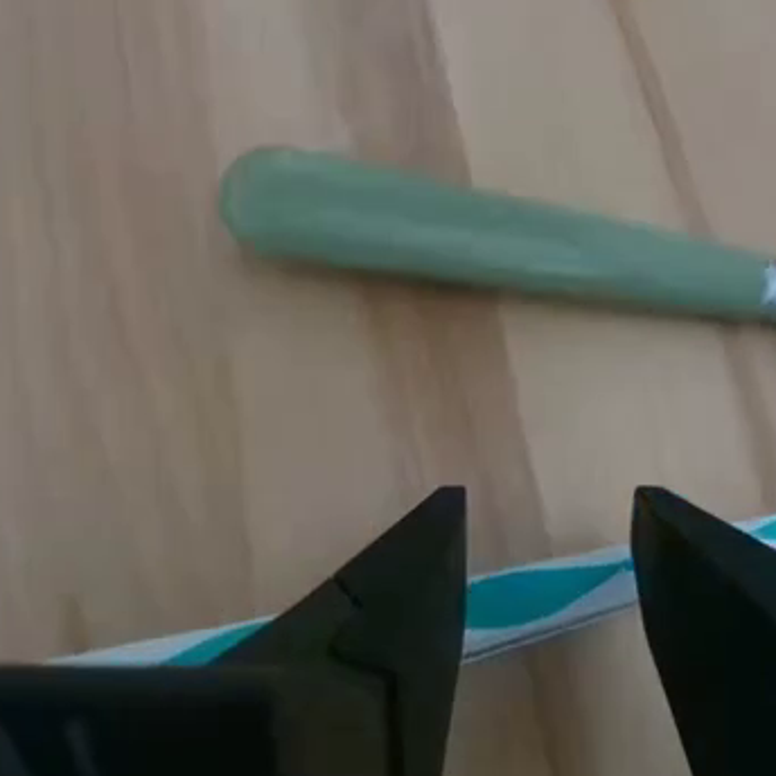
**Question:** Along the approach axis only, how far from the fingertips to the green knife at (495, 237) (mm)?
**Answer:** 14 millimetres

